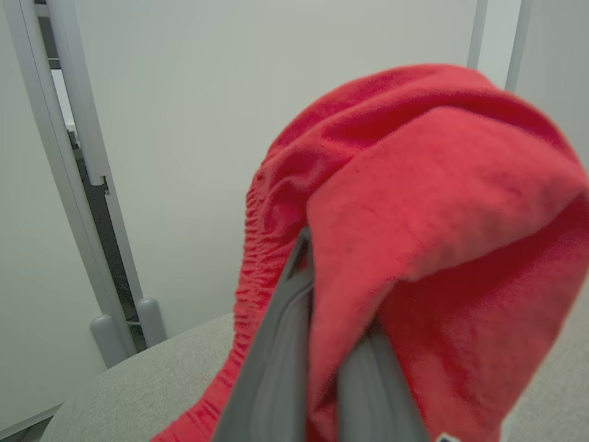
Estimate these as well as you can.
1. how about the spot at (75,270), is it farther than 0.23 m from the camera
Yes
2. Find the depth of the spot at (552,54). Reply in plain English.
Looking through the camera, the spot at (552,54) is about 0.722 m away.
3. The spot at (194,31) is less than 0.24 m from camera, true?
No
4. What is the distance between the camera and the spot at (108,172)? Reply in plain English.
The camera is separated from the spot at (108,172) by 0.524 m.
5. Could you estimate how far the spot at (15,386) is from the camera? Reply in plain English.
Along the camera's viewing axis, the spot at (15,386) is 0.550 m out.
